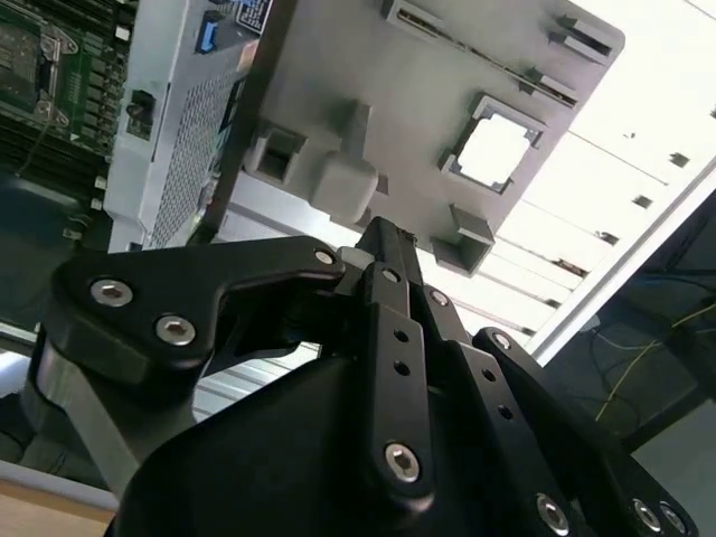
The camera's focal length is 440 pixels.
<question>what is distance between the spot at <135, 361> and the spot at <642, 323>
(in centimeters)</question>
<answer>Approximately 167.6 centimeters.</answer>
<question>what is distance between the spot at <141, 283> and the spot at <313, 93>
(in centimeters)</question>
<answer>Approximately 28.3 centimeters.</answer>
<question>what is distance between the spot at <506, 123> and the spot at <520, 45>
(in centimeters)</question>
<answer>Approximately 5.2 centimeters.</answer>
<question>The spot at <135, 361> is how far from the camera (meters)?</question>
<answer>Approximately 0.065 meters.</answer>
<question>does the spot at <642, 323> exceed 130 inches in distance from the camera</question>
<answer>No.</answer>
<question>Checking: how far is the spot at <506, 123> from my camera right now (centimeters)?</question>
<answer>Approximately 32.0 centimeters.</answer>
